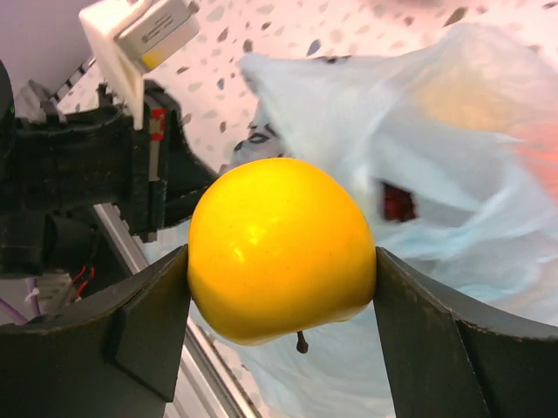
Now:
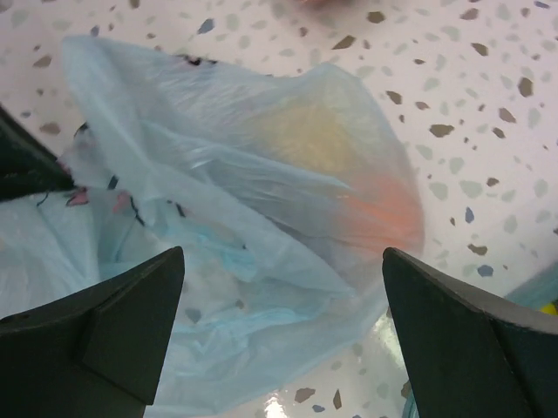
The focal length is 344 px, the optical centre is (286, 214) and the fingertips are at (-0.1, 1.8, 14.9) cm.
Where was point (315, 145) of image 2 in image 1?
[468, 106]
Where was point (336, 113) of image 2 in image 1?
[483, 68]
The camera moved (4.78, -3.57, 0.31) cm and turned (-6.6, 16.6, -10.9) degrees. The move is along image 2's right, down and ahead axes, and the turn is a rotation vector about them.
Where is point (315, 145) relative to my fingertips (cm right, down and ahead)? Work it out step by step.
Same point in image 1: (468, 106)
Lens distortion: small
Corrected for the turn = (468, 106) rotated by (6.6, -16.6, 10.9) degrees = (378, 101)
Shift in x = 378 − 315 = 63 px
Pixels from centre = 378 − 286 = 92 px
Depth = (focal length × move right − pixels from centre × move ahead) / shift = (344 × 4.78 − 92 × 0.31) / 63 = (1644.32 − 28.52) / 63 = 1615.8 / 63 = 25.6 cm
Right of the camera = (x − centre x) × depth / focal length = (315 − 286) × 25.6 / 344 = 2.2 cm
Down from the camera = (y − centre y) × depth / focal length = (145 − 214) × 25.6 / 344 = -5.1 cm
From the fingertips = (right, down, depth) − fingertips = (2.2, -5.1, 25.6) − (-0.1, 1.8, 14.9) = (2.3, -6.9, 10.7) cm
Is that point where the fingertips would close? no
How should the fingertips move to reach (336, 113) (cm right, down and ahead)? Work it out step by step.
Same point in image 1: (483, 68)
Lens distortion: small
Corrected for the turn = (483, 68) rotated by (6.6, -16.6, 10.9) degrees = (398, 69)
Shift in x = 398 − 336 = 62 px
Pixels from centre = 398 − 286 = 112 px
Depth = (focal length × move right − pixels from centre × move ahead) / shift = (344 × 4.78 − 112 × 0.31) / 62 = (1644.32 − 34.72) / 62 = 1609.6 / 62 = 26.0 cm
Right of the camera = (x − centre x) × depth / focal length = (336 − 286) × 26.0 / 344 = 3.8 cm
Down from the camera = (y − centre y) × depth / focal length = (113 − 214) × 26.0 / 344 = -7.6 cm
From the fingertips = (right, down, depth) − fingertips = (3.8, -7.6, 26.0) − (-0.1, 1.8, 14.9) = (3.9, -9.4, 11.1) cm
Is that point where the fingertips would close? no
